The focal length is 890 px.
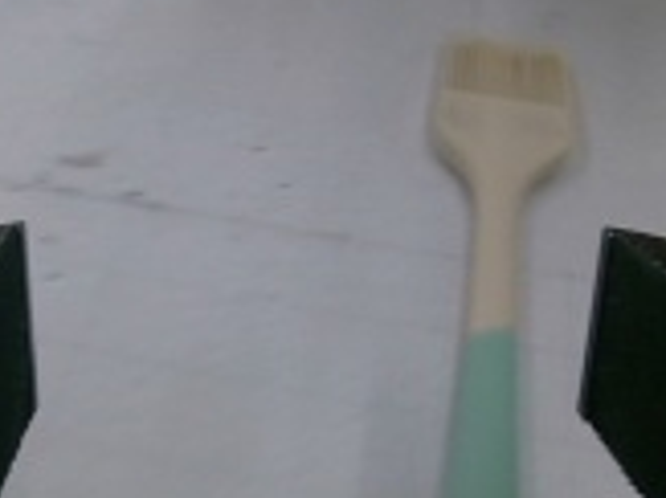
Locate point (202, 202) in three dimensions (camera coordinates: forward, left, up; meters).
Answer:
(0.201, 0.030, 0.011)

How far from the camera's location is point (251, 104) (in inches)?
8.80

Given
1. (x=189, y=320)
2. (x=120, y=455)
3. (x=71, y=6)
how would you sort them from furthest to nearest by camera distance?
(x=71, y=6), (x=189, y=320), (x=120, y=455)

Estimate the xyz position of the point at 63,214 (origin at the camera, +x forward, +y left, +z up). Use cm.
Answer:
(19.5, 6.1, 0.8)

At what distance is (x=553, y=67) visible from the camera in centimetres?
24.1

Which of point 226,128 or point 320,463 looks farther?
point 226,128

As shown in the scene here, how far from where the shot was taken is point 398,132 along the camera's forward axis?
22.1 cm

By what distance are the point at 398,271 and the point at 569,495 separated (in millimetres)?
56

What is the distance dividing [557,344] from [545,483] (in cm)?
3.1

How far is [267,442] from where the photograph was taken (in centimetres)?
16.4

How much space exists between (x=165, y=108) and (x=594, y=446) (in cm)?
12.6

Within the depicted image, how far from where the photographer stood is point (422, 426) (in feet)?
0.56

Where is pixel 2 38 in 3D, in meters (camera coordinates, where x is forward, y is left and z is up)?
(0.233, 0.090, 0.057)

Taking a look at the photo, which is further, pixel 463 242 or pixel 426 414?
pixel 463 242

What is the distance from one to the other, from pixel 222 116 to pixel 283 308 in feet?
0.20

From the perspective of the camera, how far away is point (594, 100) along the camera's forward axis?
0.24 metres

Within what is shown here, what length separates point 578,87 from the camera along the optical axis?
0.780 feet

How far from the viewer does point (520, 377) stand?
0.18m

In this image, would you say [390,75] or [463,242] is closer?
[463,242]

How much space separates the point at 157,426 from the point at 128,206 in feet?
0.19

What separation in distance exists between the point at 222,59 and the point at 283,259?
0.07 meters

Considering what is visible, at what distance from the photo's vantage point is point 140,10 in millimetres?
245

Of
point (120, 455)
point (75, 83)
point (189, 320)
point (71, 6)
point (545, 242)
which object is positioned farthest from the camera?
point (71, 6)
